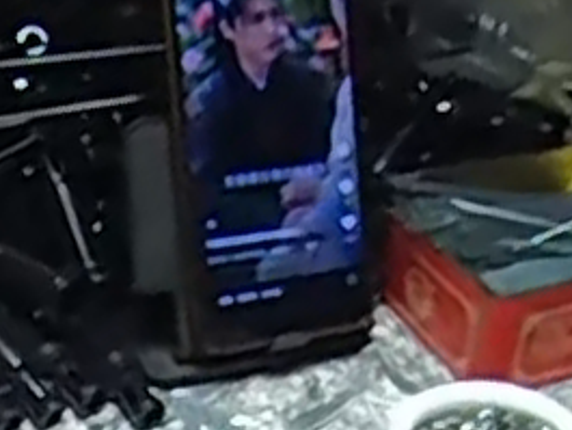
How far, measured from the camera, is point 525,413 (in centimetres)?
52.3

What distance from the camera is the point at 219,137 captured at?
542 millimetres

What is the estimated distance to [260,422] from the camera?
54.4cm

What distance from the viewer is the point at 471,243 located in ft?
1.970

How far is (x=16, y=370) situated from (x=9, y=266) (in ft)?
0.151

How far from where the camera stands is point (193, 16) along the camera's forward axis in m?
0.536

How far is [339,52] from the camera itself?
1.845 feet

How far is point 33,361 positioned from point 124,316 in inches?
1.68

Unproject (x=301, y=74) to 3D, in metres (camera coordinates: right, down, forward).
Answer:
(0.006, -0.055, 0.556)

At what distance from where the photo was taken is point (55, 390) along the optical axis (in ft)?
1.758

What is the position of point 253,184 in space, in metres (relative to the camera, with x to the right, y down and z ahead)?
(-0.013, -0.012, 0.548)

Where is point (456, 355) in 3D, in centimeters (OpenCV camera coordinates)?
(7.0, 5.8, 58.5)

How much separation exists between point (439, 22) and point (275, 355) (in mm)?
307

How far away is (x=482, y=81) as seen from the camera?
802mm

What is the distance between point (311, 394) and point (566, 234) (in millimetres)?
151

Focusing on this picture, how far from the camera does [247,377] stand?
0.568 metres
